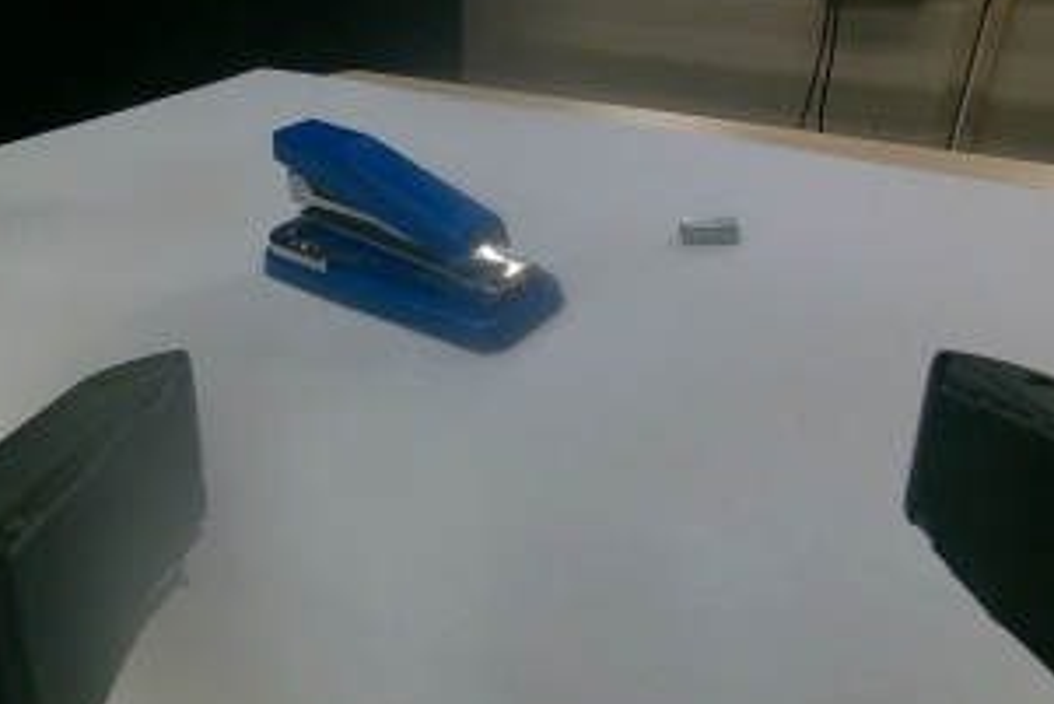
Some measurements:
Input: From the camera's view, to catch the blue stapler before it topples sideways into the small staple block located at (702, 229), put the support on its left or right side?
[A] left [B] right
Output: B
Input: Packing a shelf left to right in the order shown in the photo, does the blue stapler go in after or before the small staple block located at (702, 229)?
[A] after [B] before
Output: B
